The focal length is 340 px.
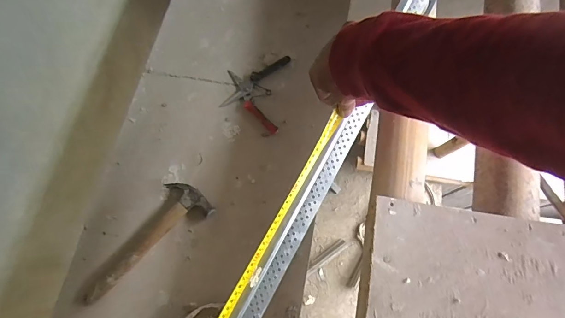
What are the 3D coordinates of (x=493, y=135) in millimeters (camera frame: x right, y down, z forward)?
(163, -18, 261)

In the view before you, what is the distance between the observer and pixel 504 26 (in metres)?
0.234

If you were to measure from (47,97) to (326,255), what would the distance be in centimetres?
155.6

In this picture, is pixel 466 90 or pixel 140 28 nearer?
pixel 466 90

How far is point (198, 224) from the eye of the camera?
0.628 meters

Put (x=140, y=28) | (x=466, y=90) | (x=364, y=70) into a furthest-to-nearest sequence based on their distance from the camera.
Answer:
1. (x=140, y=28)
2. (x=364, y=70)
3. (x=466, y=90)

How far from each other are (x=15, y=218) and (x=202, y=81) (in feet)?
1.511

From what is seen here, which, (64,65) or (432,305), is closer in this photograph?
(432,305)

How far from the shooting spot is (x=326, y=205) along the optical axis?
6.544ft

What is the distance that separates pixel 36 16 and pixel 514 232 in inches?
34.15

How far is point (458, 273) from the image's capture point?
1.329 feet

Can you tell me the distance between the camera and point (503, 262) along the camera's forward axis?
0.403 meters

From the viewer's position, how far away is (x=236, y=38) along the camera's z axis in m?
0.747

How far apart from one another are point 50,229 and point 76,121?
0.254 meters

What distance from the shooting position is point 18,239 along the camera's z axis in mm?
684

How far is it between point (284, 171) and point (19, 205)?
53.7 centimetres

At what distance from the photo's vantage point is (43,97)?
695 mm

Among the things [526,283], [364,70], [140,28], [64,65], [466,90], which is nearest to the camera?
[466,90]

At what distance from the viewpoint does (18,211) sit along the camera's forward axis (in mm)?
678

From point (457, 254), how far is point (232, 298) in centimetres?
28.2

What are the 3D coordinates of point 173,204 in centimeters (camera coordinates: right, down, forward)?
(-20.2, 8.4, 62.2)

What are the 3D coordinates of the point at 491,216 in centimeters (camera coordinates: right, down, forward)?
(26.0, 7.2, 42.1)
